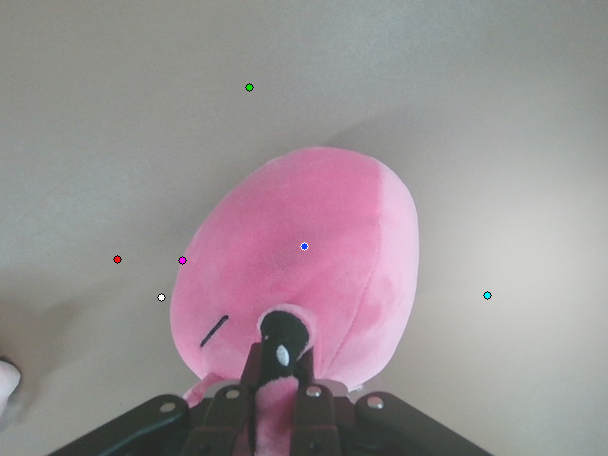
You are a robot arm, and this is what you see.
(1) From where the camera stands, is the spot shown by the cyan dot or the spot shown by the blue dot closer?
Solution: the spot shown by the blue dot
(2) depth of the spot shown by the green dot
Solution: 0.286 m
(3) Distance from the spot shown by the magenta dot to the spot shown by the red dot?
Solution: 0.198 m
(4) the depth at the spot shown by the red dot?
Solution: 0.348 m
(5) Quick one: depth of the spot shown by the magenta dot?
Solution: 0.189 m
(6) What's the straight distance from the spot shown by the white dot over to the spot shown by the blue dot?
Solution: 0.246 m
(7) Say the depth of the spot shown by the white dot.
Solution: 0.358 m
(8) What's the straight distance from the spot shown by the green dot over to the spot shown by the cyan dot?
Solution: 0.270 m
